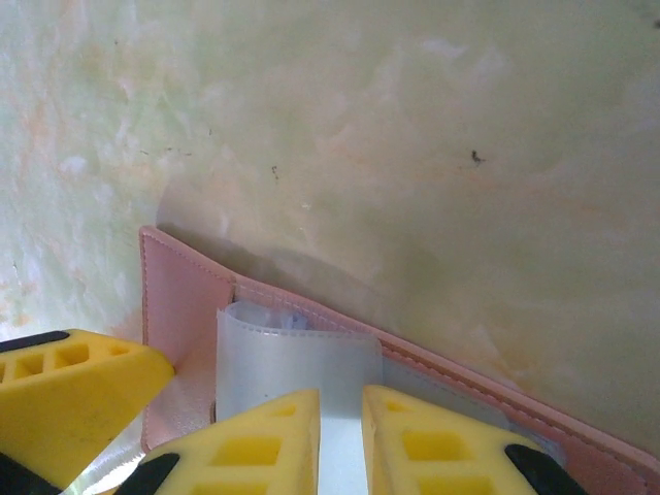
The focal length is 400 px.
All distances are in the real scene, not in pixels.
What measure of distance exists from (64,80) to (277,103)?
0.133 metres

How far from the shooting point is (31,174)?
0.729 feet

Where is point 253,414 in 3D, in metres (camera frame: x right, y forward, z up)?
(-0.015, 0.077, -0.032)

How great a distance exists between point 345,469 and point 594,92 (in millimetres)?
95

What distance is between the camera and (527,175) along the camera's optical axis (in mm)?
70

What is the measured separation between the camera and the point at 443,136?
0.077 m

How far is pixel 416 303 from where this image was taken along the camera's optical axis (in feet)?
0.288

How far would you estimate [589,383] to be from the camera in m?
0.070

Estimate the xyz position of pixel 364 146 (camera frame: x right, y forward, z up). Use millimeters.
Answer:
(7, 88, 22)

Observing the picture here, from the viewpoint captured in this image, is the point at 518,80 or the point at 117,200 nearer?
the point at 518,80

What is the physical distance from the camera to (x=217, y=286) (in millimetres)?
127

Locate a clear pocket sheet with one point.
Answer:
[294,356]

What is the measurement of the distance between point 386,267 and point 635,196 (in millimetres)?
47

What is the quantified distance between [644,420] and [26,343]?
0.571 feet

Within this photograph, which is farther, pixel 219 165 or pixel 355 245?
pixel 219 165

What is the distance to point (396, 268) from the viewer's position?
0.089 m

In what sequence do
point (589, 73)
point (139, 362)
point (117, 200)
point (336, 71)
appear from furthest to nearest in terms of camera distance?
1. point (117, 200)
2. point (139, 362)
3. point (336, 71)
4. point (589, 73)

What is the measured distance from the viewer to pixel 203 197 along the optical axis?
12.8cm
